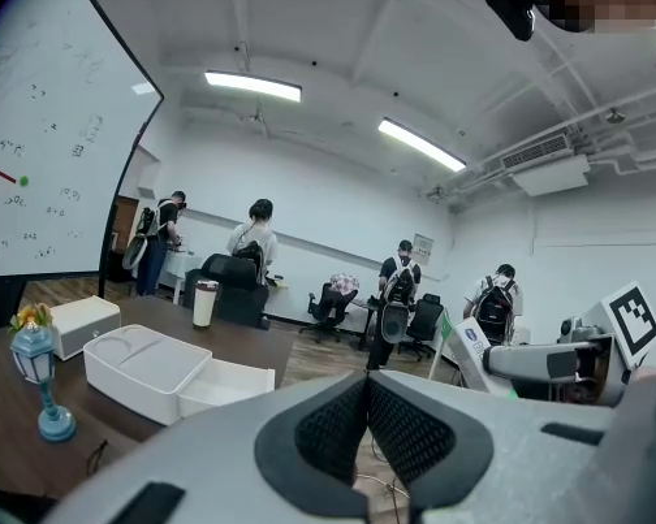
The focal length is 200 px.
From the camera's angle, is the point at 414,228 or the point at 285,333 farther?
the point at 414,228

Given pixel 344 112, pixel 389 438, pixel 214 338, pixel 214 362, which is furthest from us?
pixel 344 112

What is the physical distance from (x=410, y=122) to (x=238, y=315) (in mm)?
3039

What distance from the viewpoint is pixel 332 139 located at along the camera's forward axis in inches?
116.97

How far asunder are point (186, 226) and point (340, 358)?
3.16 m

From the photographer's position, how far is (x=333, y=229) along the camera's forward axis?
10.806ft

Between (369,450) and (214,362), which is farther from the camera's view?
(369,450)

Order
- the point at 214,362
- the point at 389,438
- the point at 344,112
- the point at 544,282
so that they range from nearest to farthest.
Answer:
the point at 389,438 < the point at 214,362 < the point at 544,282 < the point at 344,112

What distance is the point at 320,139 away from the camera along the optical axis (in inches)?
116.25

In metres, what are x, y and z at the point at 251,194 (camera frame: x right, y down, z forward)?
(-1.251, -1.099, 3.115)

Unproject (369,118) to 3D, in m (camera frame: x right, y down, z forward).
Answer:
(0.516, -2.072, 2.461)

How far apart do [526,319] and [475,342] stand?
3.03 meters

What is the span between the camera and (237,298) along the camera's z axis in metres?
1.17

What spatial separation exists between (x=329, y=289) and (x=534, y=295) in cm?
281.7

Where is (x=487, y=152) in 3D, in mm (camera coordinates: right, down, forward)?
(2292, -1710, 2156)

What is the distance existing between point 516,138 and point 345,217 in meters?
2.85

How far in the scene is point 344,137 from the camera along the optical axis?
2972 mm

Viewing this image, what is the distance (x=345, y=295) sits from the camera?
8.368ft

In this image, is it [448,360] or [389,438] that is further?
[448,360]

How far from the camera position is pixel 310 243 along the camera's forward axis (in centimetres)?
326.0

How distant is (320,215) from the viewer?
10.713 feet

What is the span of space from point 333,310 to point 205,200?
272.8cm

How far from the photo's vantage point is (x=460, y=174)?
109.99 inches
